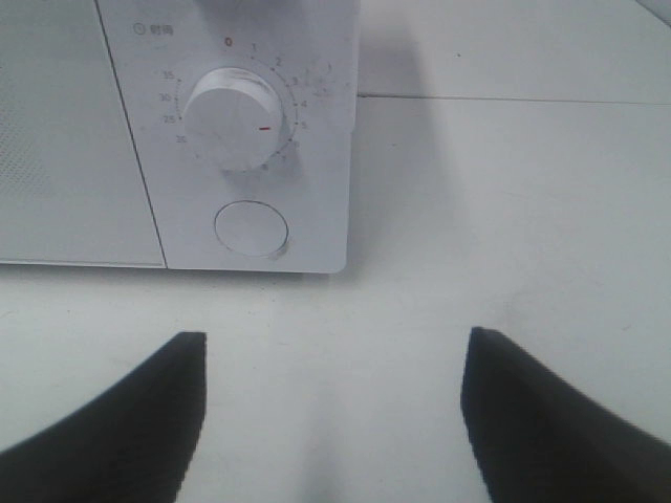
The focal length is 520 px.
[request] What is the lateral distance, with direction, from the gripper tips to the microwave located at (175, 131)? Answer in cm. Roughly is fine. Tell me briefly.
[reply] 6 centimetres left, approximately.
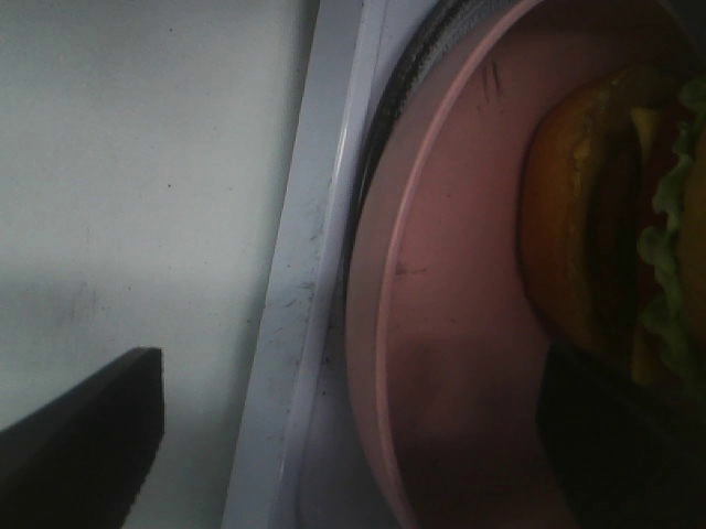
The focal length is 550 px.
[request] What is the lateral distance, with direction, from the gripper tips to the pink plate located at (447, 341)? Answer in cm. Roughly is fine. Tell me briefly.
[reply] 3 centimetres right, approximately.
